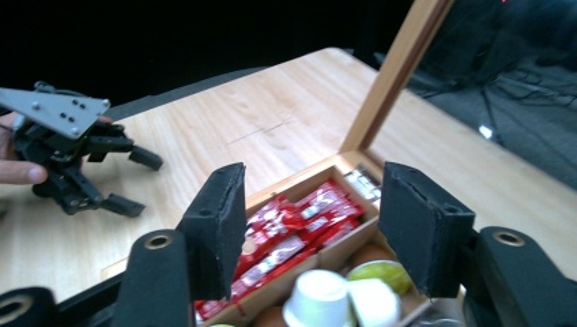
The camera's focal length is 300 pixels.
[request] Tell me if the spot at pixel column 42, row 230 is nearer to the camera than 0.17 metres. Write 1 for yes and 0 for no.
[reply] 0
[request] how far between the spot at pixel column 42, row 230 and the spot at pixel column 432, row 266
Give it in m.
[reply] 0.418
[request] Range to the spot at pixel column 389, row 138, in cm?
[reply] 42.1
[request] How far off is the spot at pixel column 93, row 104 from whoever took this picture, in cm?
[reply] 30.0
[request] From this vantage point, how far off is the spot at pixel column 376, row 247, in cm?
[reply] 25.9
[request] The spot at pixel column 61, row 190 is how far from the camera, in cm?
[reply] 29.1
